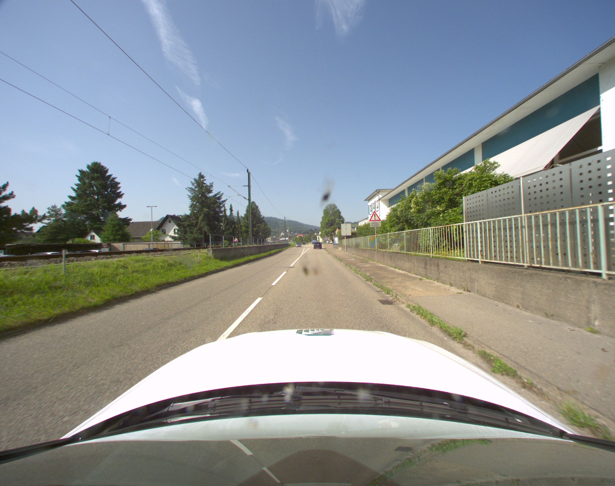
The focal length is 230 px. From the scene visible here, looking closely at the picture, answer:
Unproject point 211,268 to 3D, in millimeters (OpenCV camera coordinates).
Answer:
(-5422, 1431, 12483)

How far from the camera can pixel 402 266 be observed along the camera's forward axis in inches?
432

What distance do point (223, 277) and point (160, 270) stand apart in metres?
2.54

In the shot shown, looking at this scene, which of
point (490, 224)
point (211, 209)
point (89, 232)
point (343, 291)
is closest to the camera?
point (490, 224)

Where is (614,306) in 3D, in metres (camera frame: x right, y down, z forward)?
(4.14, 0.87, 3.14)

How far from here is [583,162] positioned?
3.72 m

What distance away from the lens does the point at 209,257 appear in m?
15.0

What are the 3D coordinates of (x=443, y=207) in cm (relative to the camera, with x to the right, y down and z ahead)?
(585, -149, 1021)

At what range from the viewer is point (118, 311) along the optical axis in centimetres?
539

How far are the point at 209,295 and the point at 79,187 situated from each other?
8206cm

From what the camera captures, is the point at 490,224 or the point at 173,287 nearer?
the point at 490,224

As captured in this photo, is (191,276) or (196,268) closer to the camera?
(191,276)

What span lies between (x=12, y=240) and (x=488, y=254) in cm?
3186

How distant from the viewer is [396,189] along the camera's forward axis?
84.7ft

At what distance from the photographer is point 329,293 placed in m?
6.98

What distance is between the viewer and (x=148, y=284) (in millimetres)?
7563

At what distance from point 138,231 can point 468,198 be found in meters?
74.7

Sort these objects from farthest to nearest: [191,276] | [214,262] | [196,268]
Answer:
[214,262] > [196,268] > [191,276]

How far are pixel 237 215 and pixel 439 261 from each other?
3096 inches

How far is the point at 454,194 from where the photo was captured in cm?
1068

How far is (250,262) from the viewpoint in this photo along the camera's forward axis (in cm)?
1848

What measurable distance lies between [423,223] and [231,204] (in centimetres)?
7712
